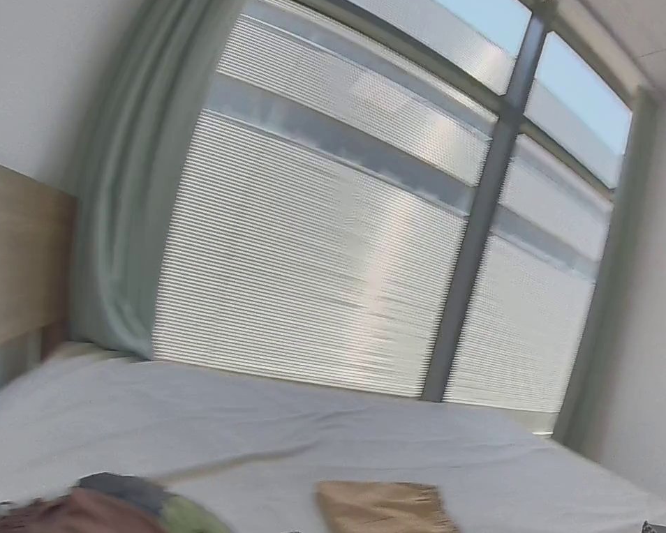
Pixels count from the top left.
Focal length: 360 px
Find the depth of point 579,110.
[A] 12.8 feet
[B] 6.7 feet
B
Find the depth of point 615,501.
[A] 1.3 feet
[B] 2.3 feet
B
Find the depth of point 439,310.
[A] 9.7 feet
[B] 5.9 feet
B
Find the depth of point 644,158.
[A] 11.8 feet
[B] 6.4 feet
B
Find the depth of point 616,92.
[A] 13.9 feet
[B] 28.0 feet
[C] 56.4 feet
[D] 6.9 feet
D
